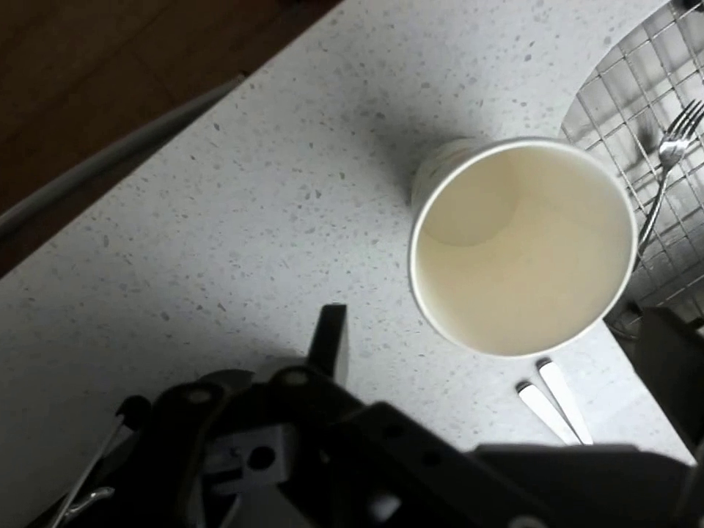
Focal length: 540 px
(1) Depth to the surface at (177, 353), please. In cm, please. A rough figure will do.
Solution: 34 centimetres
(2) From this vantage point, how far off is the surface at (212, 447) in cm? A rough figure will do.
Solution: 10 centimetres
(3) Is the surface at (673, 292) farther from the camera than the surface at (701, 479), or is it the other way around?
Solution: the surface at (673, 292)
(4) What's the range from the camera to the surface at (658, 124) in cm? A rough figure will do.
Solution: 51 centimetres
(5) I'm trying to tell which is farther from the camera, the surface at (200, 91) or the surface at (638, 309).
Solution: the surface at (200, 91)
